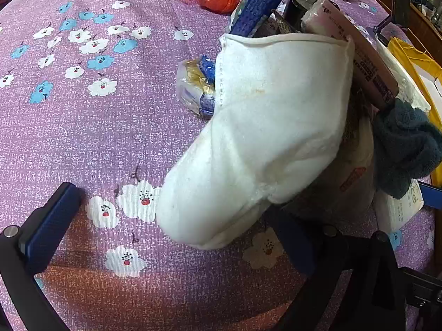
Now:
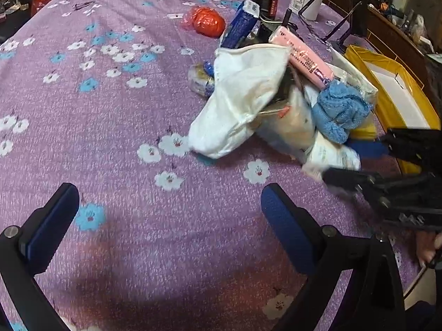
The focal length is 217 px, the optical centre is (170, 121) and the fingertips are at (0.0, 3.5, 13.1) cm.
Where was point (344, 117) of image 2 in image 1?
[414, 163]
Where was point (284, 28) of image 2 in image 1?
[329, 2]
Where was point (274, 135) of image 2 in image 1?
[310, 205]
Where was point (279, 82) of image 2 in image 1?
[343, 117]
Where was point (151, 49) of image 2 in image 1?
[132, 33]
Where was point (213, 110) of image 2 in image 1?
[203, 163]
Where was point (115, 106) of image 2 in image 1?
[66, 127]
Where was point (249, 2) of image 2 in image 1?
out of view
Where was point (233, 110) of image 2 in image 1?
[242, 171]
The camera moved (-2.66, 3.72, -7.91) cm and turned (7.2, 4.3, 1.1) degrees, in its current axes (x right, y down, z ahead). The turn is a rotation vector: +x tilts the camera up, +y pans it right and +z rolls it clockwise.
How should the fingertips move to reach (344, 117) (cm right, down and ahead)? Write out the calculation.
Match in image 1: (414, 163)
Lens distortion: too large to triangulate
Depth by eye ≈ 14.1 cm
Right of the camera ≈ 14.9 cm
Down from the camera ≈ -0.3 cm
From the fingertips = (right, down, depth) - fingertips = (14.9, -0.3, 14.1) - (0.0, 3.5, 13.1) = (14.9, -3.8, 1.0) cm
Is that point where the fingertips would close? no
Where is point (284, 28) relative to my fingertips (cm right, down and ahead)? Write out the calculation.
Match in image 1: (329, 2)
Lens distortion: too large to triangulate
Depth by eye ≈ 18.0 cm
Right of the camera ≈ 11.4 cm
Down from the camera ≈ -9.3 cm
From the fingertips = (right, down, depth) - fingertips = (11.4, -9.3, 18.0) - (0.0, 3.5, 13.1) = (11.4, -12.8, 4.9) cm
Is that point where the fingertips would close? no
